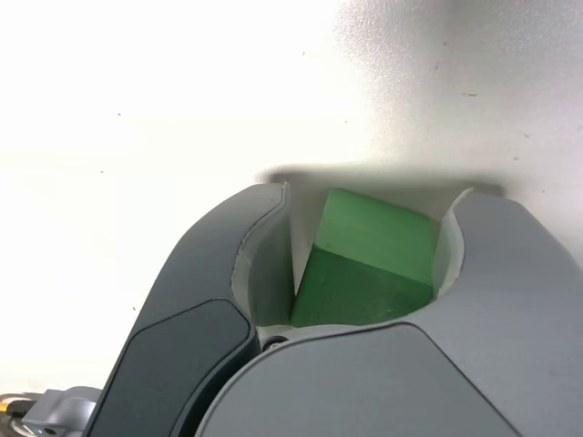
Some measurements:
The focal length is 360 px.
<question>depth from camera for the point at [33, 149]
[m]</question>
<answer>I'd say 0.167 m.</answer>
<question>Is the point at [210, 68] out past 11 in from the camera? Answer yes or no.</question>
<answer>No</answer>
